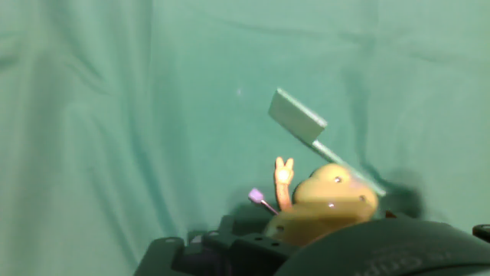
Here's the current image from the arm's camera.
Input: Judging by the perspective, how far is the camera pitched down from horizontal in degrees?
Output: 87 degrees
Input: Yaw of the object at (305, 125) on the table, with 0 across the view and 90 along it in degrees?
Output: 40 degrees
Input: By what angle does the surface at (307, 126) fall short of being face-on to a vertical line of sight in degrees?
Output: 47 degrees
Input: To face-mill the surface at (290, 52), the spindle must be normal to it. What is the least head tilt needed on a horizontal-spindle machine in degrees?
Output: 90 degrees
